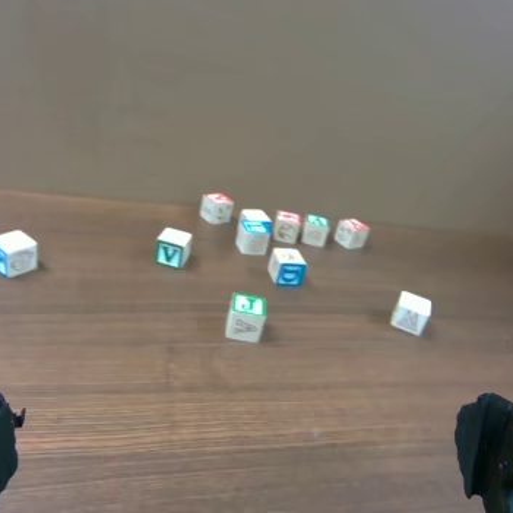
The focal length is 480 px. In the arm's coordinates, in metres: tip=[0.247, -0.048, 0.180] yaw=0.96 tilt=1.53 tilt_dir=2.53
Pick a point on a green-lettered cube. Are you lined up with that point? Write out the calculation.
Green-lettered cube: pixel (246, 322)
Spot straight below the gripper: below the picture
Gap right in the picture ≈ 0.037 m
Gap up in the picture ≈ 0.266 m
Picture right, in the arm's axes = (cos(yaw), sin(yaw)) = (cos(0.96), sin(0.96)) = (0.574, 0.819)
Picture up, in the arm's axes = (-sin(yaw), cos(yaw)) = (-0.819, 0.574)
Move = gap right * picture right + gap up * picture up = 0.037 * (0.574, 0.819) + 0.266 * (-0.819, 0.574) = (-0.197, 0.183) m
New position = tip + move = (0.247, -0.048) + (-0.197, 0.183) = (0.050, 0.135) m
Length of the move = sqrt((-0.197)^2 + 0.183^2) = 0.269 m
Lined up (within 0.02 m)? 0.269 >= 0.02, so no
